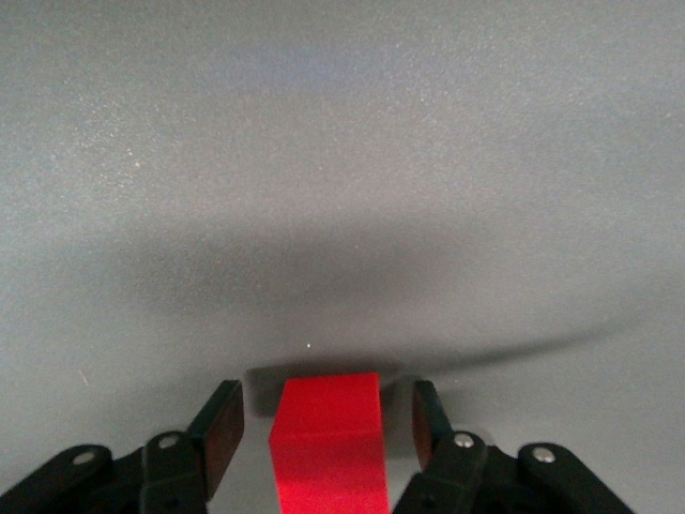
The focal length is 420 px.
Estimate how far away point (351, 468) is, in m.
0.12
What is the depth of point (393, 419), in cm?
15.6
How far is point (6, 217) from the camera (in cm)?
14.2
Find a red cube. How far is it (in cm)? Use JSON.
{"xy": [330, 437], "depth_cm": 12.1}
